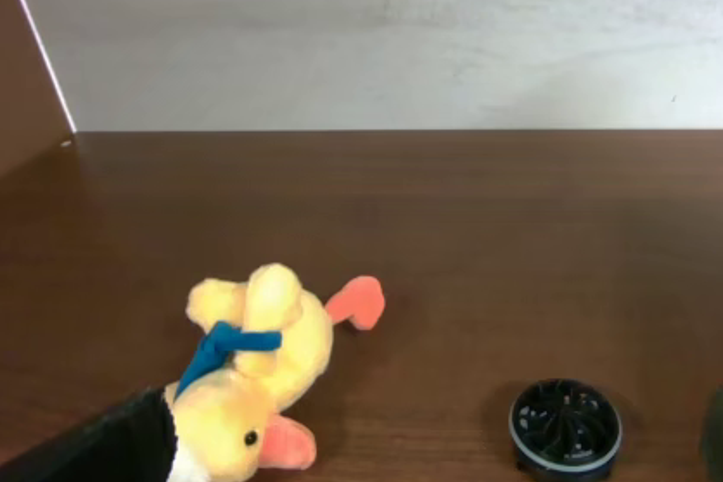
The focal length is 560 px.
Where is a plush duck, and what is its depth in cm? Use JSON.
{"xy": [263, 320], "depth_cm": 27.1}
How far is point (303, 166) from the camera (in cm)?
57.3
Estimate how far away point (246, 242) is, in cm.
45.8
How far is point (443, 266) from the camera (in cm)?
41.5
